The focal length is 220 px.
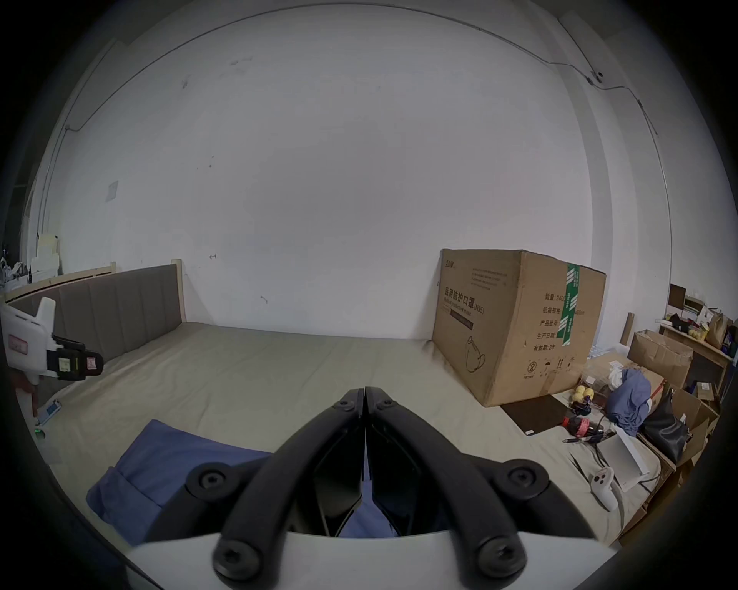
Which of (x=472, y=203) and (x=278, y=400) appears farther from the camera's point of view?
(x=472, y=203)

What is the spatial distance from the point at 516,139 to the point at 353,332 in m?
1.59

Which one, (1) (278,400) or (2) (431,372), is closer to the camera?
(1) (278,400)

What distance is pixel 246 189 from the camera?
960 millimetres

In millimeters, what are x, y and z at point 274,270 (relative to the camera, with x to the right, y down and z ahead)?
(-489, -128, 1059)

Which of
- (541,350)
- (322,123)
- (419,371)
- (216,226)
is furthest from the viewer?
(216,226)

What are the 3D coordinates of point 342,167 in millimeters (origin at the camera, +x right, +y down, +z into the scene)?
(-135, -647, 973)

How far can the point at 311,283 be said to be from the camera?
1.08 meters

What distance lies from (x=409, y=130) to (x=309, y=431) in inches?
51.29

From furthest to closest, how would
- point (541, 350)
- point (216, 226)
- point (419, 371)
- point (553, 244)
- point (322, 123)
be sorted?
point (553, 244)
point (216, 226)
point (322, 123)
point (419, 371)
point (541, 350)

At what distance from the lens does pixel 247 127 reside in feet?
2.88

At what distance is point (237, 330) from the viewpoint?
103.1cm

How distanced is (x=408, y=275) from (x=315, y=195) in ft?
2.04

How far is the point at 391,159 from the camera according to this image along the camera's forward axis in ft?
3.20

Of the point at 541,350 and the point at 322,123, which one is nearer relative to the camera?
the point at 541,350

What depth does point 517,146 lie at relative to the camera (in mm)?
954

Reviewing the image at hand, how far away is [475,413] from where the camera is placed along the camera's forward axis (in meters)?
0.56

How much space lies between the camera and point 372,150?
961mm

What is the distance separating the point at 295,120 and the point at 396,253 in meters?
0.94

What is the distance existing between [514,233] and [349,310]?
106.1 cm

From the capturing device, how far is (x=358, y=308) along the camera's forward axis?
3.684 feet

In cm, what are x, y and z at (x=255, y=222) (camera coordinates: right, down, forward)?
(-59.4, -38.4, 100.1)

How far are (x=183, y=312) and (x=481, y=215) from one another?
1.86 meters
